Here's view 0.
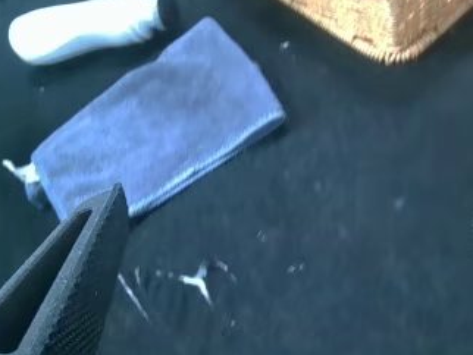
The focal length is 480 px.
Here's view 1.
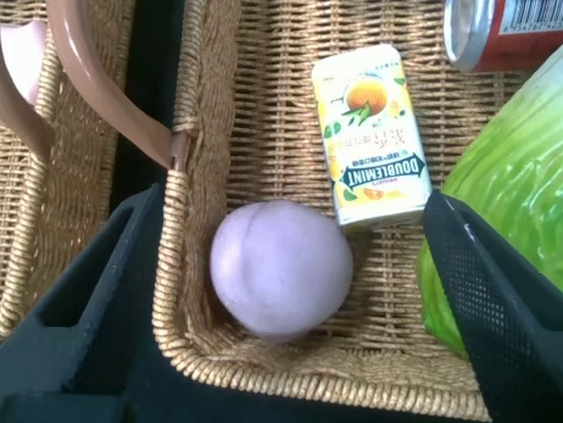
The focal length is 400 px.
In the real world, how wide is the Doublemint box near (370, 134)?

The Doublemint box near (370, 134): about 41 mm.

